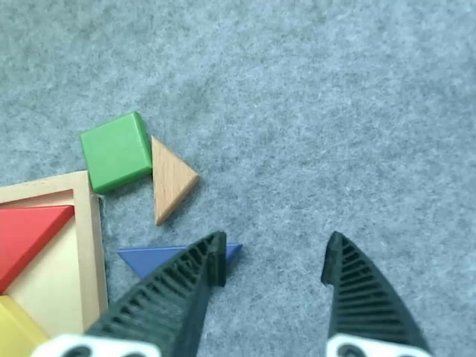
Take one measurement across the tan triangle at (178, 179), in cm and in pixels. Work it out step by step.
Physical size ≈ 2.4 cm
Endpoints: (153, 180), (199, 179)
Size in pixels = √((199 − 153)² + (180 − 179)²) = 46 px
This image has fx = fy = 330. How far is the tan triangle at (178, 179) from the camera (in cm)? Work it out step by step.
Distance from the camera = focal length × physical size ÷ size in pixels = 330 × 2.4 ÷ 46 = 17.2 cm
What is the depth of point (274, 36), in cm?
18.8
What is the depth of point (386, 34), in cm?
17.7
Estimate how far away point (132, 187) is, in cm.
18.9
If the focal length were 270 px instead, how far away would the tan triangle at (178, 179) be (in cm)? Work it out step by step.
Distance from the camera = focal length × physical size ÷ size in pixels = 270 × 2.4 ÷ 46 = 14.1 cm
